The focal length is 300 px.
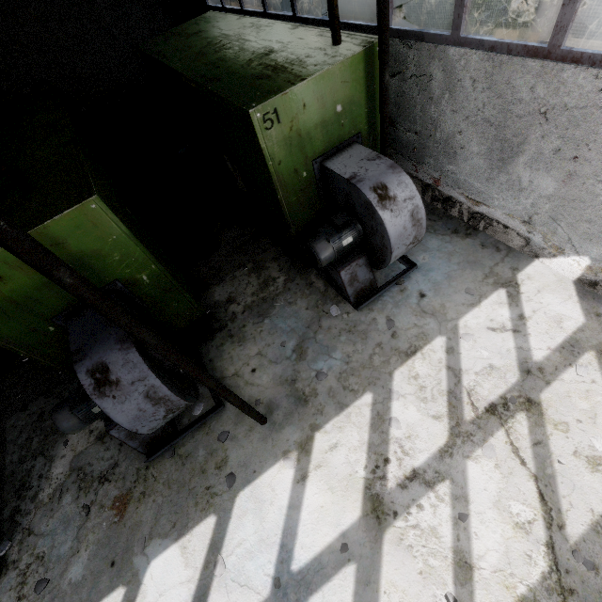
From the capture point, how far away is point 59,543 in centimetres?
416

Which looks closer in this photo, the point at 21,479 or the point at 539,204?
the point at 539,204

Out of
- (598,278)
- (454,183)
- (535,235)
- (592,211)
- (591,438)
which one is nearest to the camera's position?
(591,438)

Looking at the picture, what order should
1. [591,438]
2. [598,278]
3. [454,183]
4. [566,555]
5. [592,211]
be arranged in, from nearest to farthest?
[566,555] < [591,438] < [592,211] < [598,278] < [454,183]

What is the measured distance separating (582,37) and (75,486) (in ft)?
50.6

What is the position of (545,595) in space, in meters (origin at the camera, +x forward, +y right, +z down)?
(2.90, 2.35, 2.84)

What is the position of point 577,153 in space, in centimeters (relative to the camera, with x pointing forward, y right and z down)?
(362, 332, -177)

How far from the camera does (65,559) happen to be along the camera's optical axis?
13.2 ft

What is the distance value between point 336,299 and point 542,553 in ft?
12.9

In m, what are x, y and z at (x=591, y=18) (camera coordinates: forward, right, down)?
(9.10, 8.77, -8.55)

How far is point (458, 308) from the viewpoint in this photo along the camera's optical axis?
4742mm

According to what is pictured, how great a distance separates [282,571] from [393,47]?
24.6 ft

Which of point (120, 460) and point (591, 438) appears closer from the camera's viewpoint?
point (591, 438)

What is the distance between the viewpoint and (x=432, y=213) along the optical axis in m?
6.00

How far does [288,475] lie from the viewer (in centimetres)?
398

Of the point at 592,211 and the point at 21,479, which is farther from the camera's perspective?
the point at 21,479

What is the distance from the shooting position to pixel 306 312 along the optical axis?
5.36 meters

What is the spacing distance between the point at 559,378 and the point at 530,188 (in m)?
2.65

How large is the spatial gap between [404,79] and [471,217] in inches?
103

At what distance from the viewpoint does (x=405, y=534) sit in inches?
133

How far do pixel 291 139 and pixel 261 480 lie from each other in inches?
179

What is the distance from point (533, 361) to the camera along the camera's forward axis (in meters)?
4.07

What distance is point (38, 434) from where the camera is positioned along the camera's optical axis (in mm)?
5223
